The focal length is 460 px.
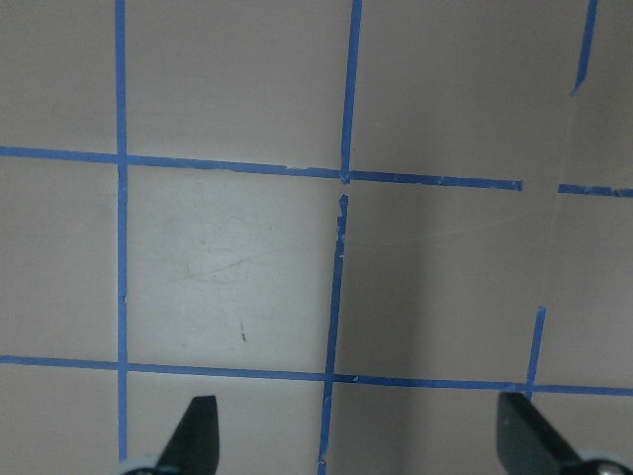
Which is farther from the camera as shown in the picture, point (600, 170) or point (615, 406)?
point (615, 406)

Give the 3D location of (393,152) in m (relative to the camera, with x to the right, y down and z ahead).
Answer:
(0.080, -0.093, 0.495)

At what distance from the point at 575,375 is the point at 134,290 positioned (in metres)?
0.527

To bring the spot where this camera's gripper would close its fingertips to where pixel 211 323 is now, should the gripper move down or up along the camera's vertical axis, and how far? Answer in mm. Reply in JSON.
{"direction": "down", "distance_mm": 39}

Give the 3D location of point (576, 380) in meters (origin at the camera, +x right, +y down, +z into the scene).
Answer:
(0.308, 0.169, 0.549)

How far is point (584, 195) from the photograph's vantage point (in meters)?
0.508

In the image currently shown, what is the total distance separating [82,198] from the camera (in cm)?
49.9

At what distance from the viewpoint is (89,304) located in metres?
0.521

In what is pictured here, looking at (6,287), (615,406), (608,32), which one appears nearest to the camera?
(608,32)

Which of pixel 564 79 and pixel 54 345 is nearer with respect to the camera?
pixel 564 79

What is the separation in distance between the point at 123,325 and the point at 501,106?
48.5 cm

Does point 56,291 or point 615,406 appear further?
point 615,406

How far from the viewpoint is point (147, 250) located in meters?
0.511

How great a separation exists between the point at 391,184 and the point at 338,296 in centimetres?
13.9

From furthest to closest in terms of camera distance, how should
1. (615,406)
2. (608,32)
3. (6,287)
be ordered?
(615,406) → (6,287) → (608,32)

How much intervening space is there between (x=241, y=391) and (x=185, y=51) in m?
0.383

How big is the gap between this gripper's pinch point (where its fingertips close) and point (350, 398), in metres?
0.411

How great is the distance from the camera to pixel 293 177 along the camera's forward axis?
499 millimetres

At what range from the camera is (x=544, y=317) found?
0.533 meters

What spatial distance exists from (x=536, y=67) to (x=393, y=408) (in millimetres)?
414

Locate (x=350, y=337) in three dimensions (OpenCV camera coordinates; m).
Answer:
(0.037, 0.115, 0.534)

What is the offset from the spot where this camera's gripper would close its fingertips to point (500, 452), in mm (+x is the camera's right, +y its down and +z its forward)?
(44, 9, -17)

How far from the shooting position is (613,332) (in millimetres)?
538

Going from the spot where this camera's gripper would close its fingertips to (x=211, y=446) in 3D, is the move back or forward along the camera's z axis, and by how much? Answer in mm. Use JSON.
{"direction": "back", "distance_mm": 23}

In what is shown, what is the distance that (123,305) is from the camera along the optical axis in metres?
0.522

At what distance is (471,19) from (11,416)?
0.686 metres

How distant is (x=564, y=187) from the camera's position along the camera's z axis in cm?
50.6
